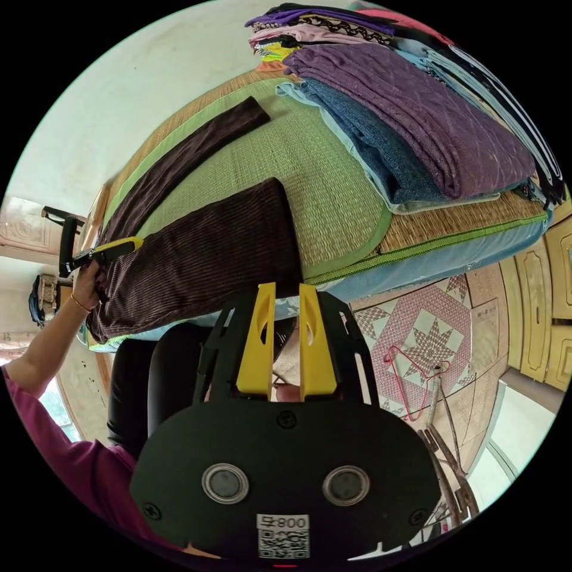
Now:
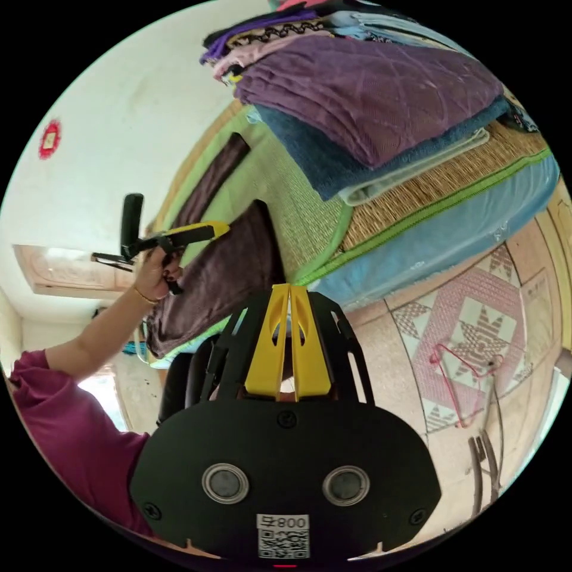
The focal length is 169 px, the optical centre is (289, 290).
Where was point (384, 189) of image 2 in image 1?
[421, 209]
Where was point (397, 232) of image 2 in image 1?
[427, 250]
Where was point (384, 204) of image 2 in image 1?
[419, 221]
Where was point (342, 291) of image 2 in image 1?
[359, 291]
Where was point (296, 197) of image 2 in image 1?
[330, 184]
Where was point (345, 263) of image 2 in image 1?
[378, 265]
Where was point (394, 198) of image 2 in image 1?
[427, 219]
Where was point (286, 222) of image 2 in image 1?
[315, 207]
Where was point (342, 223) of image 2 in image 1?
[381, 226]
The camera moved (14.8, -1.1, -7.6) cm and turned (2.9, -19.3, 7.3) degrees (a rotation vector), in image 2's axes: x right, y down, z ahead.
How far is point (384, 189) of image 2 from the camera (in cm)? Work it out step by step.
Same point in image 1: (421, 209)
Lens distortion: too large to triangulate
Estimated depth ≈ 24.2 cm
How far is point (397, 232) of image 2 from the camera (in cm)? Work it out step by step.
Same point in image 1: (427, 250)
Lens distortion: too large to triangulate
Estimated depth ≈ 24.3 cm
